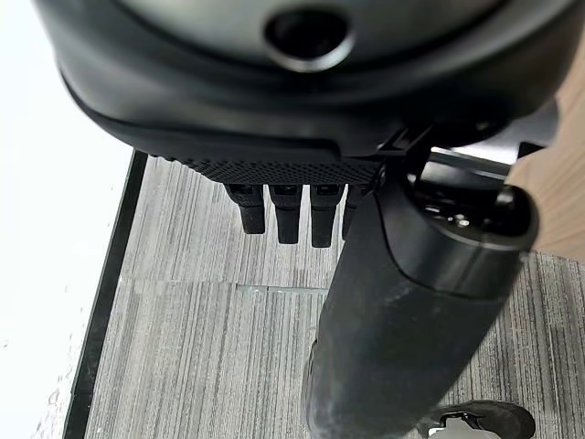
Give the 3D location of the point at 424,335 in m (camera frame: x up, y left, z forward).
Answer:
(-0.022, -0.025, 0.058)

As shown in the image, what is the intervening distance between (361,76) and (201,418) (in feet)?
2.193

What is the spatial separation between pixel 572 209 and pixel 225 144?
45.9cm

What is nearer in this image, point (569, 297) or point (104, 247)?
point (569, 297)

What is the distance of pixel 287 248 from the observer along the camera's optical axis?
2.021 ft

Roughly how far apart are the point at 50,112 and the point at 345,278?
0.773 meters

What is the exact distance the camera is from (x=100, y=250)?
2.181 feet

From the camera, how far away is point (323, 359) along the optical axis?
3.23 inches

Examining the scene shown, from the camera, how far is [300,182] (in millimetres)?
88

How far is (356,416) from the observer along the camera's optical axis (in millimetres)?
77

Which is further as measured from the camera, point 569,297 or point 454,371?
point 569,297

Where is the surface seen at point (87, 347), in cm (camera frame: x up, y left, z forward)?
(-25.5, 47.4, 60.3)

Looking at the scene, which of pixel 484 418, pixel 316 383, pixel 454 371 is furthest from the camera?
pixel 484 418

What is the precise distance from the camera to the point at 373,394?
0.231ft

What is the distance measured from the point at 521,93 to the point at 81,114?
2.730ft

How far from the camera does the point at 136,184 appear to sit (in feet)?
2.418

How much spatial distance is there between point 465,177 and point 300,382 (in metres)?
0.563

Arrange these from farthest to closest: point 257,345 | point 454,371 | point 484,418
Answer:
point 257,345
point 484,418
point 454,371

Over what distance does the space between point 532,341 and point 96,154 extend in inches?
38.77

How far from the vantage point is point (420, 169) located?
0.056 meters

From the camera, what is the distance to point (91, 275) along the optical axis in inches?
25.38

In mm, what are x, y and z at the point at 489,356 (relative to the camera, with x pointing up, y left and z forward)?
(-222, -323, 487)

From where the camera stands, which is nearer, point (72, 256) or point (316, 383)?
point (316, 383)
